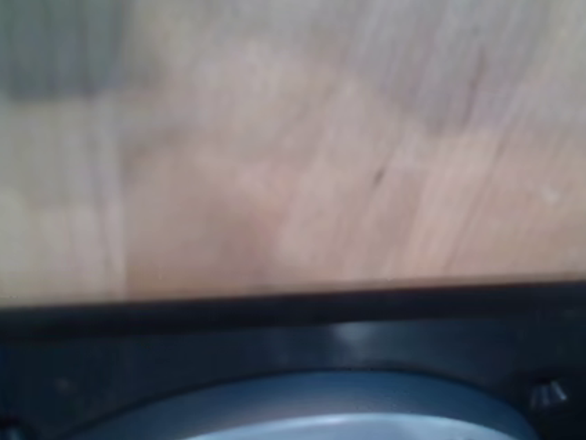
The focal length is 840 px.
The black mounting plate near (303,342) lies at a distance from the point at (133,126) of about 2 inches.
The z-distance from the camera to the black mounting plate near (303,342) is 5 inches.
In this image, the depth of the point at (398,242) is roughly 5 inches.
The camera is separated from the point at (133,126) by 4 inches.
Of the point at (254,122) and the point at (336,296), the one in front from the camera's view is the point at (254,122).
Depth comparison of the point at (256,65) and the point at (579,332): the farther is the point at (579,332).
Judging by eye, the point at (513,62) is 4 inches from the camera.
